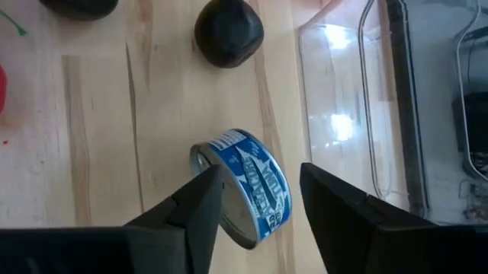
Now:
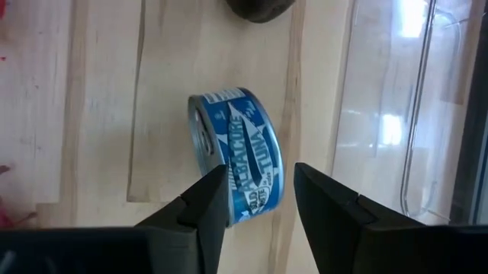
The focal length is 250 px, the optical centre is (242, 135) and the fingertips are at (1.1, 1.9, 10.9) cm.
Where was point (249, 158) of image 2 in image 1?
[265, 189]
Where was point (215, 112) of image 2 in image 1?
[229, 157]
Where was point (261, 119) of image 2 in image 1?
[265, 155]
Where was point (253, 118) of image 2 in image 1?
[259, 156]
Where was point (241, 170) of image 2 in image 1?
[261, 201]
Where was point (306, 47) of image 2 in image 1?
[271, 79]
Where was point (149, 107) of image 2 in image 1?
[151, 158]
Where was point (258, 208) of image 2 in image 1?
[276, 226]
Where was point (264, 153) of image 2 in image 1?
[274, 182]
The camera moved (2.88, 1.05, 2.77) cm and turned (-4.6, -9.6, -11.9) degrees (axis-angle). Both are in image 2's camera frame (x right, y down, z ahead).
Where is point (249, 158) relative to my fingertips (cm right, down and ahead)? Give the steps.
Match in image 1: (265, 189)
Lens distortion: small
Corrected for the turn = (265, 189) rotated by (4.6, 9.6, 11.9) degrees = (297, 178)
Parallax in x = 297 - 249 = 48 px
Pixels from centre = 297 - 242 = 55 px
Depth = (focal length * move right - pixels from centre * move ahead) / parallax = (250 * 2.88 - 55 * 2.77) / 48 = (720 - 152.35) / 48 = 567.65 / 48 = 11.8 cm
Right of the camera = (x - centre x) * depth / focal length = (249 - 242) * 11.8 / 250 = 0.3 cm
Down from the camera = (y - centre y) * depth / focal length = (158 - 135) * 11.8 / 250 = 1.1 cm
Offset = (right, down, depth) - fingertips = (0.3, 1.1, 11.8) - (1.1, 1.9, 10.9) = (-0.8, -0.8, 0.9) cm
Would the fingertips close on that exact spot? maybe
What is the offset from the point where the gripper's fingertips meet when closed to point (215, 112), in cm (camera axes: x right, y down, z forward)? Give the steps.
Match in image 1: (229, 157)
Lens distortion: small
Corrected for the turn = (229, 157) rotated by (4.6, 9.6, 11.9) degrees = (269, 138)
Parallax in x = 269 - 215 = 54 px
Pixels from centre = 269 - 242 = 27 px
Depth = (focal length * move right - pixels from centre * move ahead) / parallax = (250 * 2.88 - 27 * 2.77) / 54 = (720 - 74.79) / 54 = 645.21 / 54 = 11.9 cm
Right of the camera = (x - centre x) * depth / focal length = (215 - 242) * 11.9 / 250 = -1.3 cm
Down from the camera = (y - centre y) * depth / focal length = (112 - 135) * 11.9 / 250 = -1.1 cm
Offset = (right, down, depth) - fingertips = (-1.3, -1.1, 11.9) - (1.1, 1.9, 10.9) = (-2.4, -3.0, 1.0) cm
Would the fingertips close on that exact spot? no
